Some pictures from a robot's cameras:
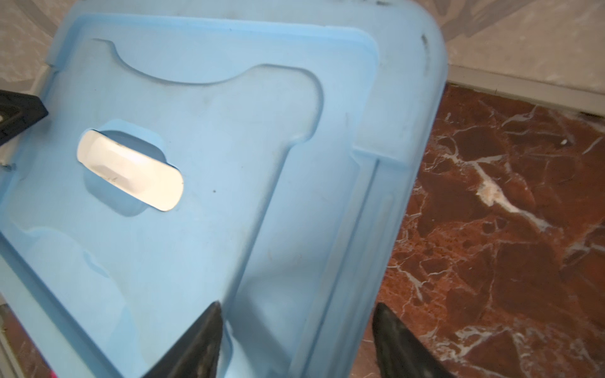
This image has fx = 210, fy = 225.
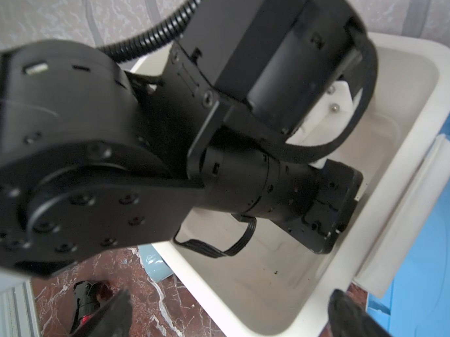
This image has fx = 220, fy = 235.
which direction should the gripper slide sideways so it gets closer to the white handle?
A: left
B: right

B

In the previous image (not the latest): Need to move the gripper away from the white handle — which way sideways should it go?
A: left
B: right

B

